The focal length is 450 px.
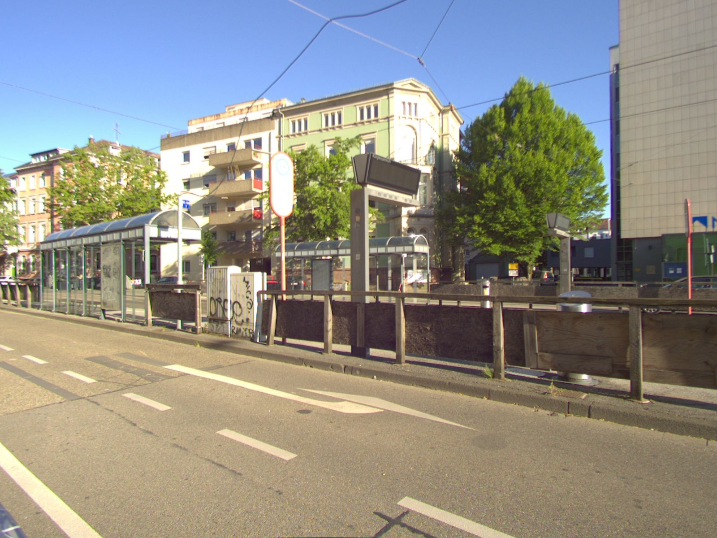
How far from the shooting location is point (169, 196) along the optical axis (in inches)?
1741

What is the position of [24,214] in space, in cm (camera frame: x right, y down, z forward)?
(-4554, -729, 5818)

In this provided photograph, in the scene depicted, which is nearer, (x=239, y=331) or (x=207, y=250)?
(x=239, y=331)

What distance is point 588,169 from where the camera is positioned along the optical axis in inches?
1265

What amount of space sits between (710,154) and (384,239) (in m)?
22.8

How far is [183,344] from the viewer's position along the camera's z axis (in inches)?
355

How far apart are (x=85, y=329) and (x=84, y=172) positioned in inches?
1439

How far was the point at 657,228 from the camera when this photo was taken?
33.8 m

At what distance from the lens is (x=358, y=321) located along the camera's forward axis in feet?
23.1

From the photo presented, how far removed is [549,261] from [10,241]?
73723 millimetres

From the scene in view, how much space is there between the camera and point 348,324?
7.16 metres

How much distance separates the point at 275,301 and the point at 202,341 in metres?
1.91

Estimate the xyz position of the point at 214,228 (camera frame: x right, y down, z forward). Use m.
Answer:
(-14.25, -3.89, 43.31)

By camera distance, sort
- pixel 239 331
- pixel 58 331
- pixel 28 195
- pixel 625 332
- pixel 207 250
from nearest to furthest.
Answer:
pixel 625 332, pixel 239 331, pixel 58 331, pixel 207 250, pixel 28 195

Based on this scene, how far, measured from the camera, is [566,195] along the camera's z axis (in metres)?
31.0

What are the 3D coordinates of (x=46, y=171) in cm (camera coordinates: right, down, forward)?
(-4041, -1227, 5537)

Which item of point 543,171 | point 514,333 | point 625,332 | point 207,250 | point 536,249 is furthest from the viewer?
point 207,250

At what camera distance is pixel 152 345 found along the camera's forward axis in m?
8.98

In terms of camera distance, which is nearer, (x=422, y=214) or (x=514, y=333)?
(x=514, y=333)

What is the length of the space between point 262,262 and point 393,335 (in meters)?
41.6

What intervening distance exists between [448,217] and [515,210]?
174 inches

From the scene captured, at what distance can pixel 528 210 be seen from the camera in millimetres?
29735

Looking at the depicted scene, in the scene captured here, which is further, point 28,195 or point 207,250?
point 28,195
